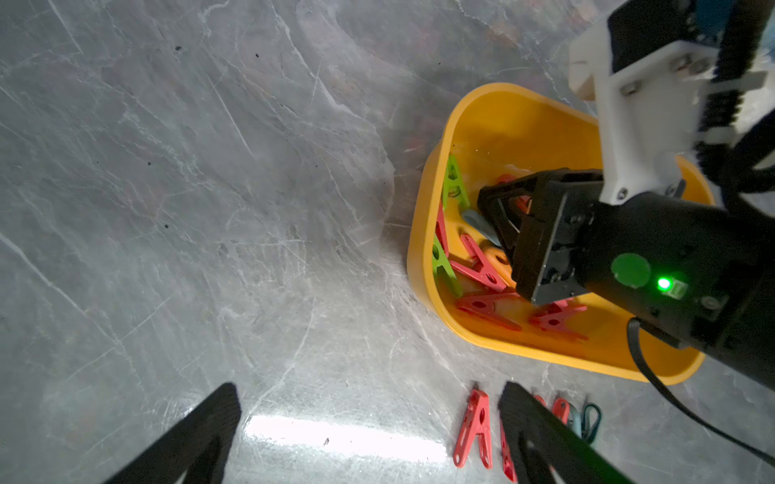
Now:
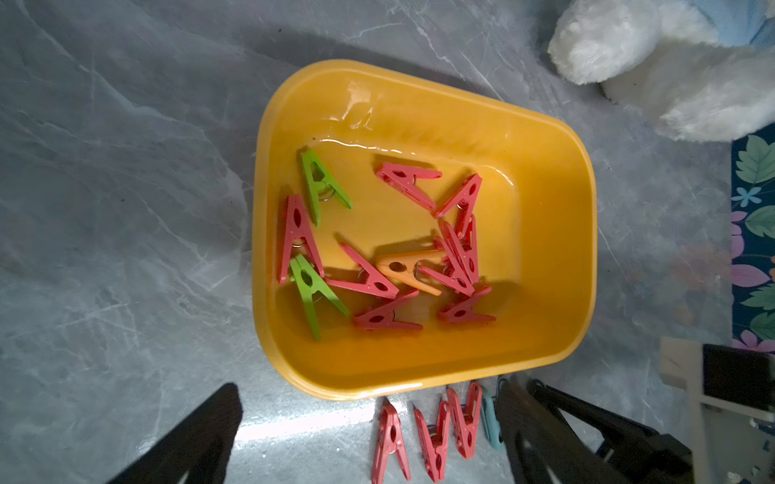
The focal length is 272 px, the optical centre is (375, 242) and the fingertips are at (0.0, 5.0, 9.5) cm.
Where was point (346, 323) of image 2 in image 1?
[453, 300]
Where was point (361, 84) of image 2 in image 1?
[516, 106]
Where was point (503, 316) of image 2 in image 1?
[595, 337]
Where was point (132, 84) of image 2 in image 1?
[338, 89]
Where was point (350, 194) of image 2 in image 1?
[469, 198]
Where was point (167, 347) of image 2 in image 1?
[322, 281]
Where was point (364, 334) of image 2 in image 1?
[470, 314]
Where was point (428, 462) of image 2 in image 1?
[506, 460]
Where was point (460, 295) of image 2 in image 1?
[553, 306]
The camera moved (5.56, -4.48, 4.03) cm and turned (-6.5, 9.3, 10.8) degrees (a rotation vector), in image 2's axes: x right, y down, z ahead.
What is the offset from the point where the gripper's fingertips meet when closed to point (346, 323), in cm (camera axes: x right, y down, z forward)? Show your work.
Match in image 1: (453, 300)
Lens distortion: small
Without the rotation = (453, 300) rotated by (6.5, -9.3, -10.8) degrees = (412, 256)
Parallax in y = 256 − 323 = -67 px
Pixels from centre = 256 − 242 = 14 px
Depth = (focal length × move down − pixels from centre × move ahead) / parallax = (272 × (-4.48) − 14 × 4.03) / (-67) = (-1218.56 − 56.42) / (-67) = -1274.98 / (-67) = 19.0 cm
Right of the camera ≈ -2.0 cm
Down from the camera ≈ 5.3 cm
From the fingertips = (right, down, depth) − fingertips = (-2.0, 5.3, 19.0) − (0.0, 5.0, 9.5) = (-2.0, 0.3, 9.5) cm
Would the fingertips close on that exact spot? no
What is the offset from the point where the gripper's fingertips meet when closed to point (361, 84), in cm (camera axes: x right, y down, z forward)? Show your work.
Match in image 1: (516, 106)
Lens distortion: small
Without the rotation = (516, 106) rotated by (6.5, -9.3, -10.8) degrees = (441, 54)
Parallax in x = 441 − 361 = 80 px
Pixels from centre = 441 − 375 = 66 px
Depth = (focal length × move right − pixels from centre × move ahead) / parallax = (272 × 5.56 − 66 × 4.03) / 80 = (1512.32 − 265.98) / 80 = 1246.34 / 80 = 15.6 cm
Right of the camera ≈ -0.8 cm
Down from the camera ≈ -8.6 cm
From the fingertips = (right, down, depth) − fingertips = (-0.8, -8.6, 15.6) − (0.0, 5.0, 9.5) = (-0.8, -13.6, 6.1) cm
Would the fingertips close on that exact spot? no
